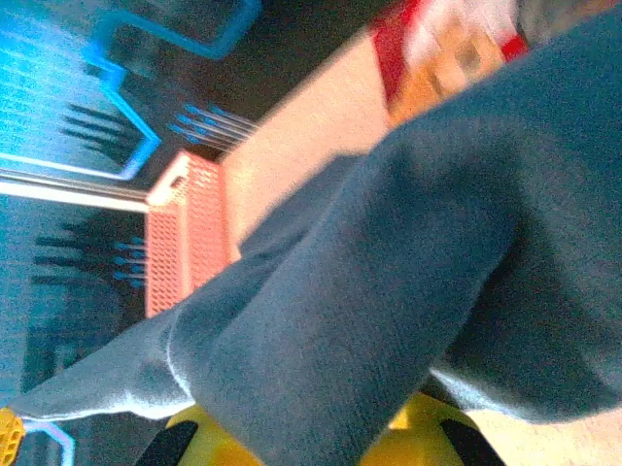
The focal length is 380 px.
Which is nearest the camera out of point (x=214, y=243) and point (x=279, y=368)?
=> It's point (x=279, y=368).
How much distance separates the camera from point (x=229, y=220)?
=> It's roughly 0.768 m from the lens.
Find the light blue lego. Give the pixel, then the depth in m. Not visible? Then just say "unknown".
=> unknown
